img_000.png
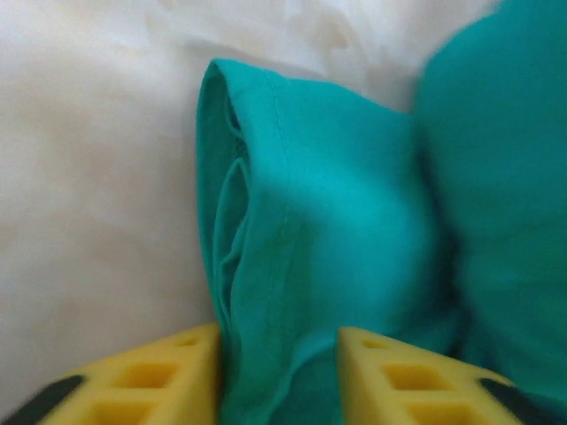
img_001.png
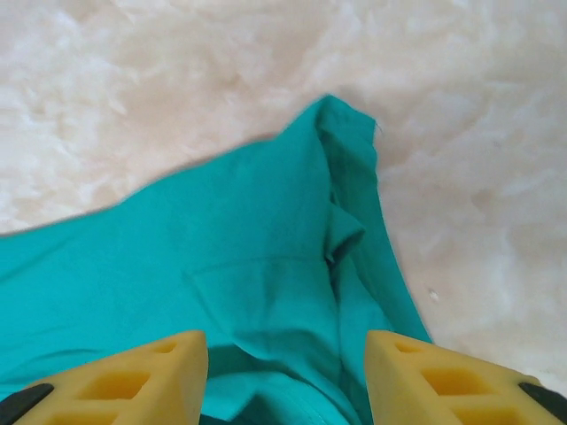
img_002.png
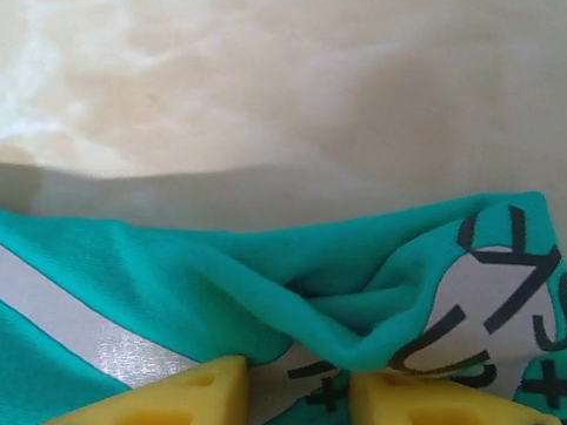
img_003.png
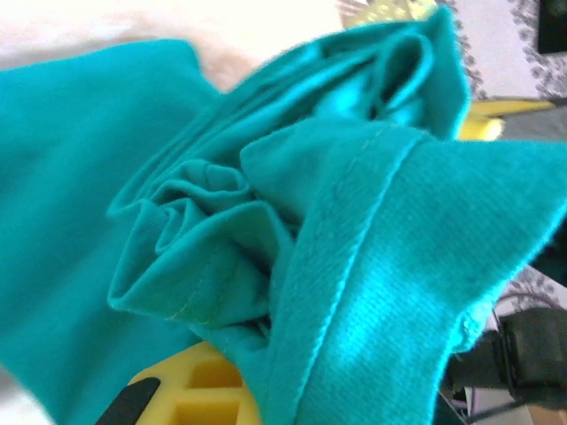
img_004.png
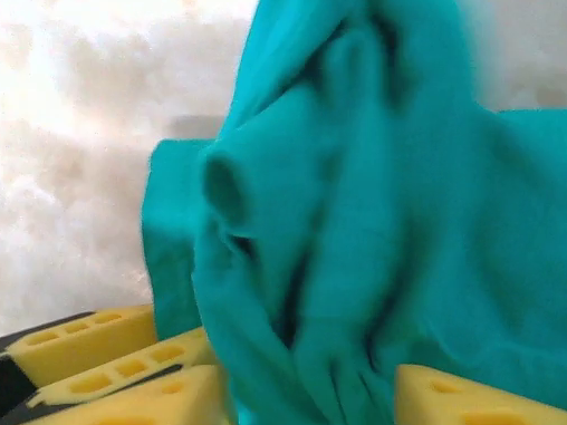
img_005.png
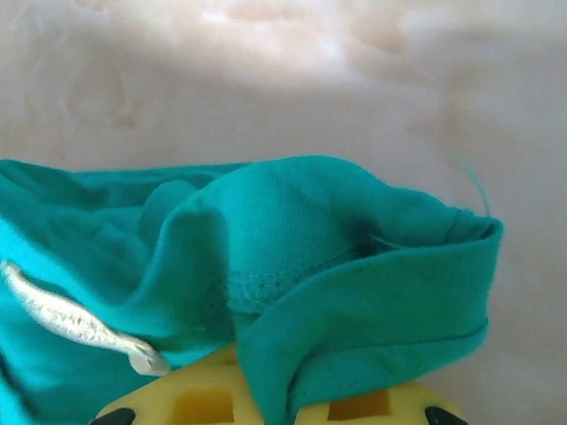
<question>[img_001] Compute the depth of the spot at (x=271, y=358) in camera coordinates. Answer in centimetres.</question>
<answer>About 17.3 cm.</answer>
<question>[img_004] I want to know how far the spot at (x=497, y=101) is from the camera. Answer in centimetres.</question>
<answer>About 14.7 cm.</answer>
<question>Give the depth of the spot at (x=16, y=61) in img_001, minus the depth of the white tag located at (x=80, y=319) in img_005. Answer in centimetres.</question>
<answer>18.4 cm.</answer>
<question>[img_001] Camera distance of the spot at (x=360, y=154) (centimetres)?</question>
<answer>About 19.6 cm.</answer>
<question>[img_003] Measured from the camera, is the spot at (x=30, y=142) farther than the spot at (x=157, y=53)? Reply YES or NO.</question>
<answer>NO.</answer>
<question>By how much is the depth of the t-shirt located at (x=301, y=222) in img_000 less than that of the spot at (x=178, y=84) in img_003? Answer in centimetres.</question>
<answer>10.9 cm.</answer>
